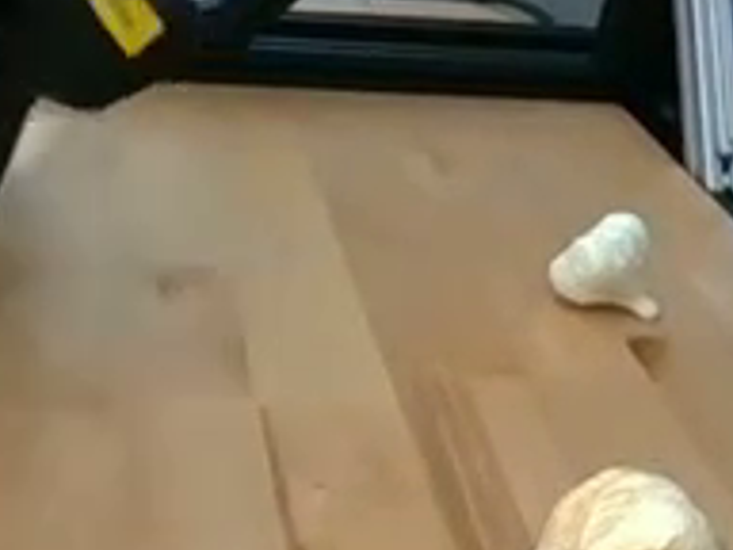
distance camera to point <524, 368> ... 0.446 m
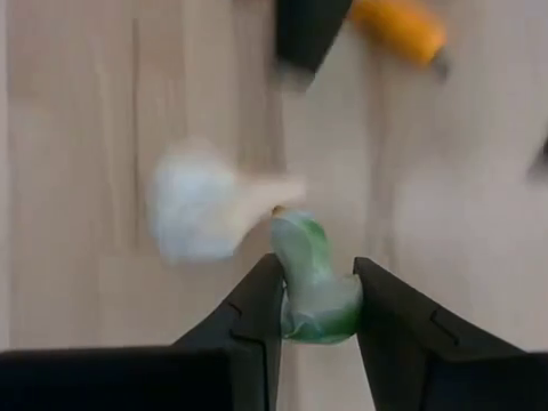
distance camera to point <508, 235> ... 0.157 m
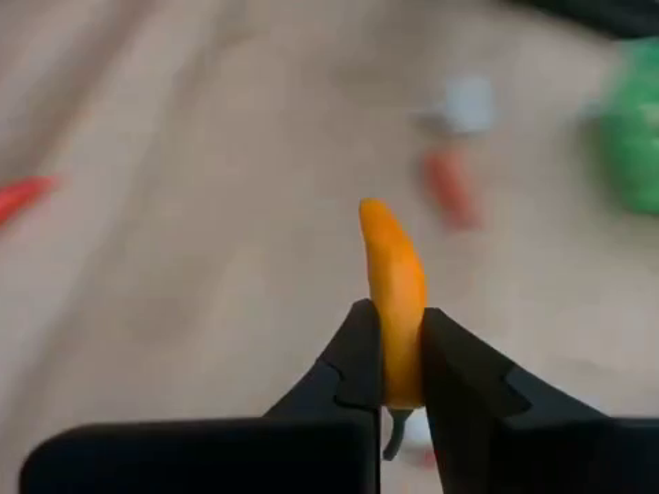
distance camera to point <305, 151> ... 0.260 m
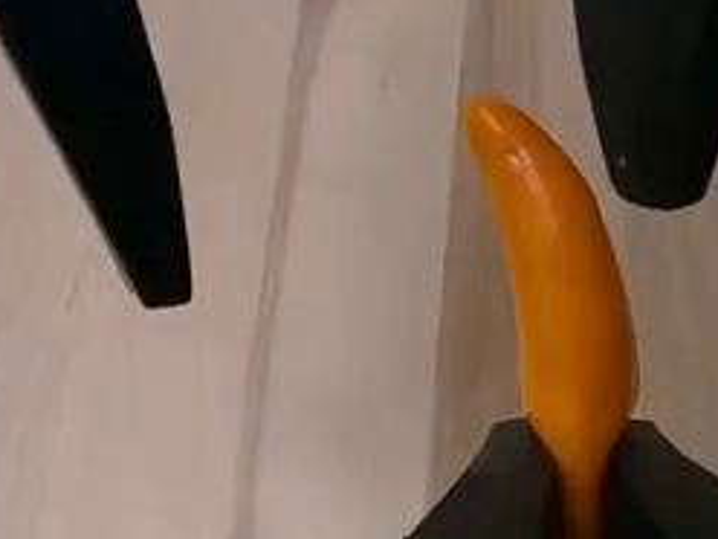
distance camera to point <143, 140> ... 0.076 m
